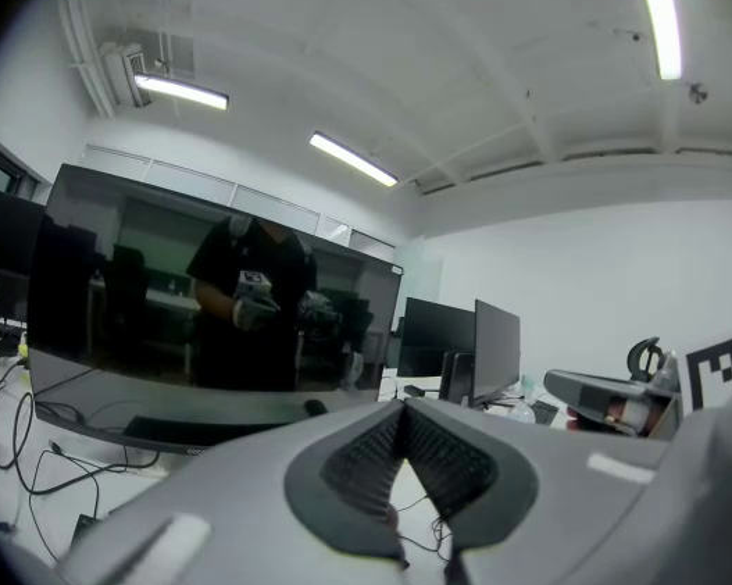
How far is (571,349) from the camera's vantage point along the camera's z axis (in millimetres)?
1328

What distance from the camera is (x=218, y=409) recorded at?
9.78 inches

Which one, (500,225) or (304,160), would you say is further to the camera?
(304,160)

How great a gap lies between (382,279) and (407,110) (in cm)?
278.6

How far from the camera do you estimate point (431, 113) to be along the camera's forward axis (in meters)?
1.988

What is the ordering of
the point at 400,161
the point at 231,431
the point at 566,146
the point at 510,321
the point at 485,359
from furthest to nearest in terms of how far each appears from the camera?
the point at 400,161
the point at 566,146
the point at 510,321
the point at 485,359
the point at 231,431

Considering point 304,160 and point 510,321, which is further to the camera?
point 304,160

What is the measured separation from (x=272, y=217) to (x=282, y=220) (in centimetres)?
12.8

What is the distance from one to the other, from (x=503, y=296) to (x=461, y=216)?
1467 millimetres

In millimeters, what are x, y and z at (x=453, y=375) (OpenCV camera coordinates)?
(341, 334, 744)

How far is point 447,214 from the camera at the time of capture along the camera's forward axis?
3.118m

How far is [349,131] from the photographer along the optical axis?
2.587 metres

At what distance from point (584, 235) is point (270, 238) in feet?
8.503

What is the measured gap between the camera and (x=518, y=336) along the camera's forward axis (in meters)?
0.937

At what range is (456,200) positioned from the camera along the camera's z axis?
9.940 feet

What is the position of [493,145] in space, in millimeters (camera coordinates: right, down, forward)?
(1626, -1999, 2128)

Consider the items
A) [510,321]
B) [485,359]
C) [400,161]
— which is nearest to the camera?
[485,359]

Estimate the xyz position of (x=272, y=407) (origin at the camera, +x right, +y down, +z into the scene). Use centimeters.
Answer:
(-14.7, 17.5, 28.9)

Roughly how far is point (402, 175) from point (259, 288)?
3.717 m

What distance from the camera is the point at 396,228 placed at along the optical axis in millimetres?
3524

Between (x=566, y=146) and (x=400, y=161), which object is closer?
(x=566, y=146)

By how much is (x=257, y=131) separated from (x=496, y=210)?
3356 millimetres

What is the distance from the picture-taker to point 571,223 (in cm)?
151.5
